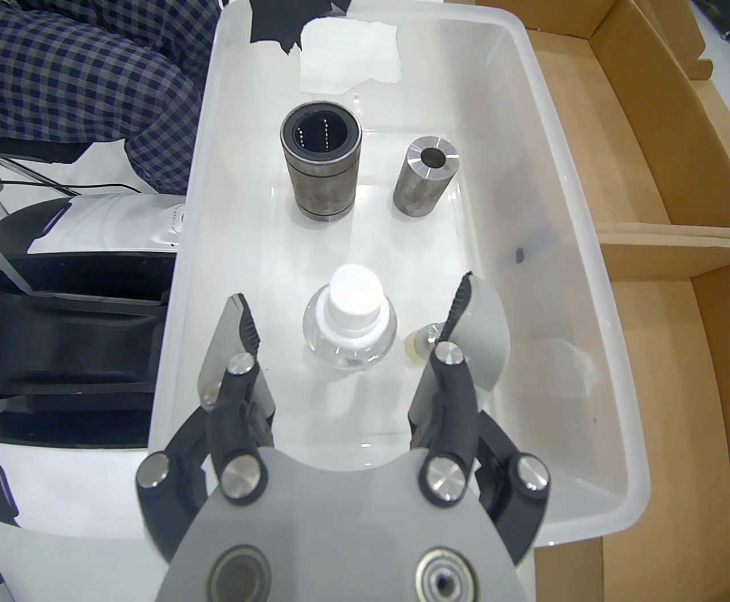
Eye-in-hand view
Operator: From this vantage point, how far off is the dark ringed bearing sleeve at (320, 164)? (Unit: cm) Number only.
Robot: 16.3
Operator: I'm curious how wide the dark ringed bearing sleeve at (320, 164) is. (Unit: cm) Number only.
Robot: 4.8
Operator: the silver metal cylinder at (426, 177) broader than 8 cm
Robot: no
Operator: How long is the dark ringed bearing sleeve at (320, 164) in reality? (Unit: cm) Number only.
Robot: 7.8
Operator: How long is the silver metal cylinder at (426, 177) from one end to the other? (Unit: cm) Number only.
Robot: 6.2
